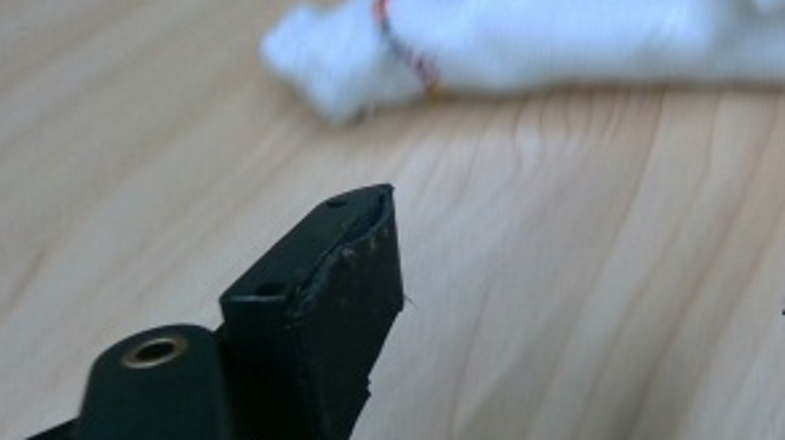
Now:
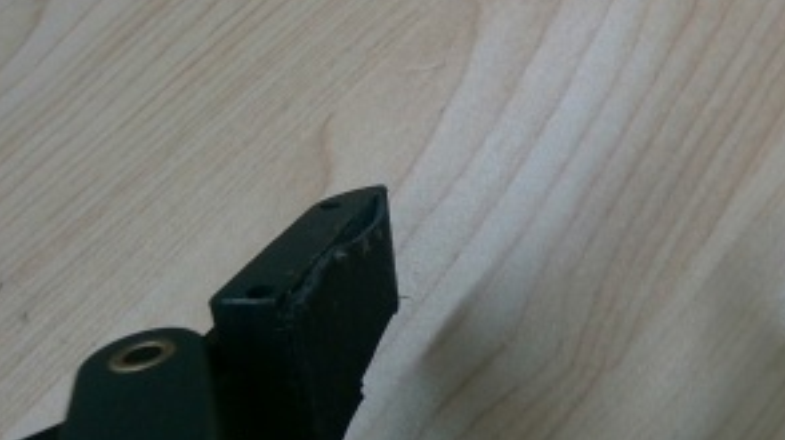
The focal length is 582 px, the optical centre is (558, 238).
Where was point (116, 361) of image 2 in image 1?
on the gripper
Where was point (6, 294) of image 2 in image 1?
out of view
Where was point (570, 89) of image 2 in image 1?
out of view
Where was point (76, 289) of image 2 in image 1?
out of view
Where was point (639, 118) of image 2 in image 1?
out of view
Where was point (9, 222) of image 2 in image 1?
out of view
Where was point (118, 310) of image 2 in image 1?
out of view
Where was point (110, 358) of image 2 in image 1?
on the gripper
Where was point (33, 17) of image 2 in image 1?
out of view
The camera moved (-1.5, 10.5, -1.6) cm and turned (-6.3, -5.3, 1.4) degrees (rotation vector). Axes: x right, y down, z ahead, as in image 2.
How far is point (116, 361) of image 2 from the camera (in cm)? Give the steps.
In image 1: it moves with the camera, so can't triangulate
Depth by eye ~ 6.5 cm
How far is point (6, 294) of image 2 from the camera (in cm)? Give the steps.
In image 1: out of view, so can't triangulate
Depth by eye ~ 12.3 cm
